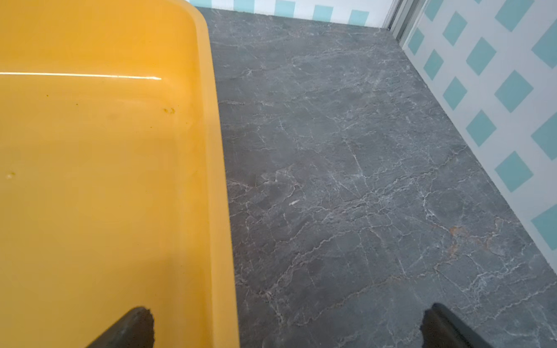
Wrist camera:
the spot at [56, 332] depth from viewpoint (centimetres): 14.0
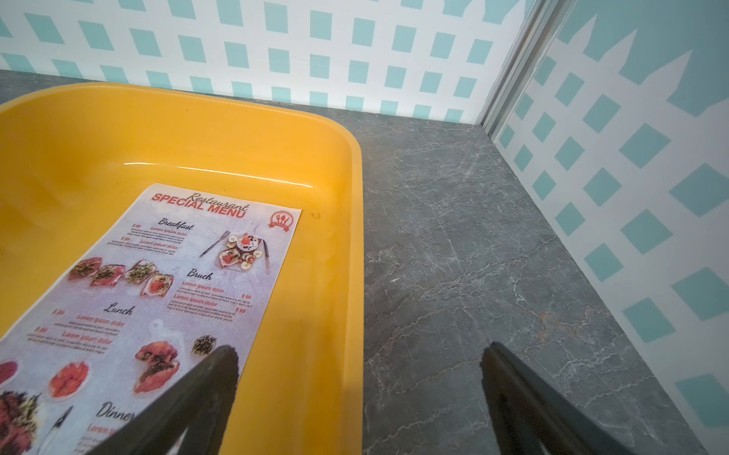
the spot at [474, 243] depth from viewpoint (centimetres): 25.7
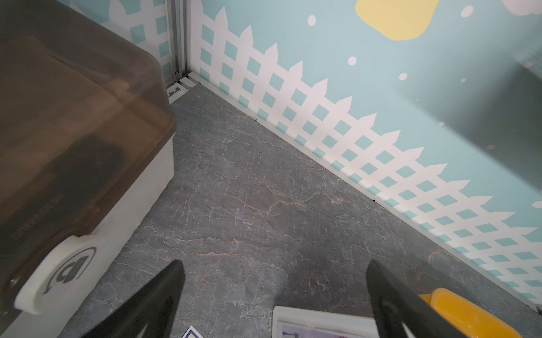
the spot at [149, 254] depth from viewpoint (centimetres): 27.4
